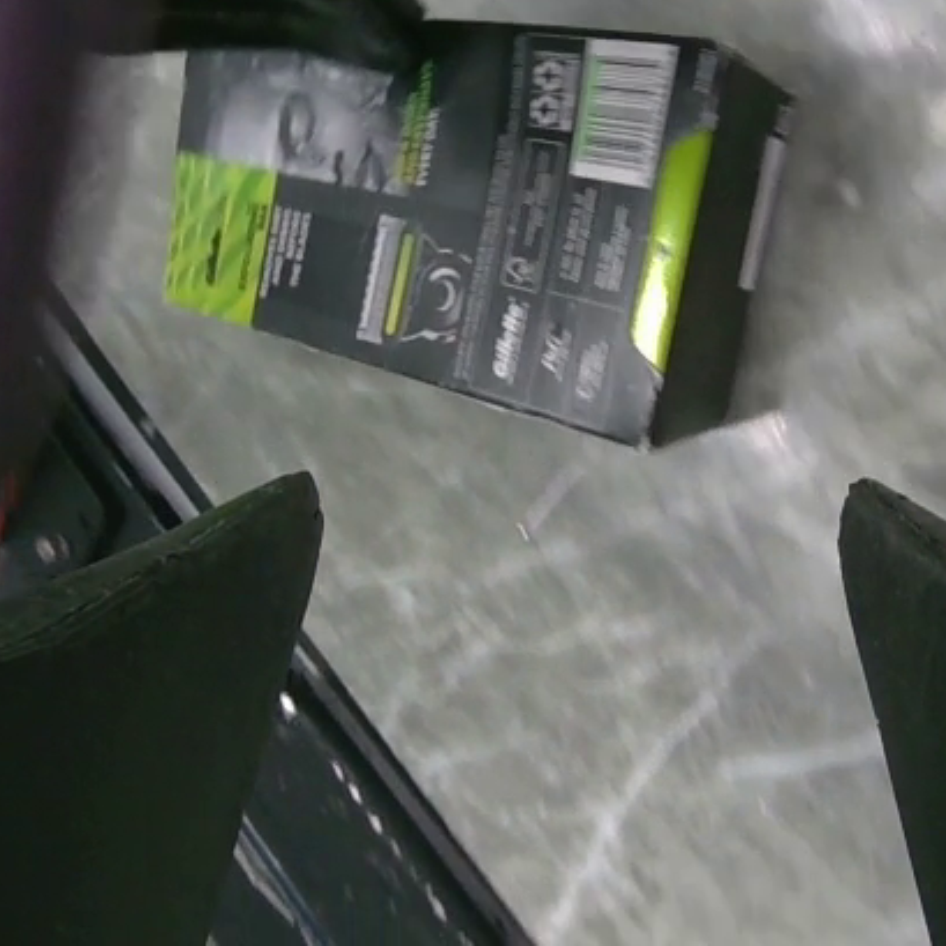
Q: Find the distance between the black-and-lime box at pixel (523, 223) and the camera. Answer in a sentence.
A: The black-and-lime box sits 0.230 metres from the camera.
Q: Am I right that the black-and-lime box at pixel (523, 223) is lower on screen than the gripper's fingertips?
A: No.
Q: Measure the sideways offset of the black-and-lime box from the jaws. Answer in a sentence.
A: Compared with the fingertips, the black-and-lime box sits off to the side by 0.016 metres left.
